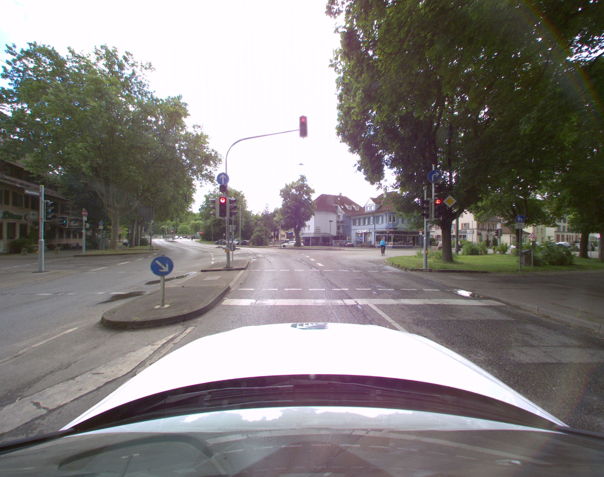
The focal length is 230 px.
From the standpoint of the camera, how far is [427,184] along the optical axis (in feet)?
45.0

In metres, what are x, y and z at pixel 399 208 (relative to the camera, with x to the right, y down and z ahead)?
(6.18, -1.90, 15.02)

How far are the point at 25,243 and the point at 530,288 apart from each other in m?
37.3

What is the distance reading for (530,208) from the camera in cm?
2268

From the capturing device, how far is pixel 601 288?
24.2ft

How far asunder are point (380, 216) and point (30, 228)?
50220 millimetres

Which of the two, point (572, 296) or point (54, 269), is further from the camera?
point (54, 269)

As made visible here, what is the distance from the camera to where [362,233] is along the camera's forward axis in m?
56.0

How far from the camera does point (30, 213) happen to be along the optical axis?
24.0 m

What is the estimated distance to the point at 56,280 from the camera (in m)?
8.73

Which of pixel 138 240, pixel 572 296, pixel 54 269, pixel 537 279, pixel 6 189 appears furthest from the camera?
pixel 138 240

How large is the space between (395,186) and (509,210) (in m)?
16.1

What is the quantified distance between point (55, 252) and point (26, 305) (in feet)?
88.7

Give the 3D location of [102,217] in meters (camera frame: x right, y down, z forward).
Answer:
(-27.23, -2.65, 30.22)

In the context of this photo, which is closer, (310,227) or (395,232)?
(395,232)

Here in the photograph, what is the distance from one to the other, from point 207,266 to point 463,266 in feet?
47.7

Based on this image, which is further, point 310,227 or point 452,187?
point 310,227

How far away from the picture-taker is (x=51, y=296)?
6.22 m

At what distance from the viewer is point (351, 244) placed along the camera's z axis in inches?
1943

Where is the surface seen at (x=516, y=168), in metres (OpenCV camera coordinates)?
(9.19, -2.93, 9.86)

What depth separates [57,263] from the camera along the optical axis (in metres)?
15.3

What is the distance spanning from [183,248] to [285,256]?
2508 centimetres

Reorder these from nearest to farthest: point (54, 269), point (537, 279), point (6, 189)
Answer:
point (537, 279), point (54, 269), point (6, 189)
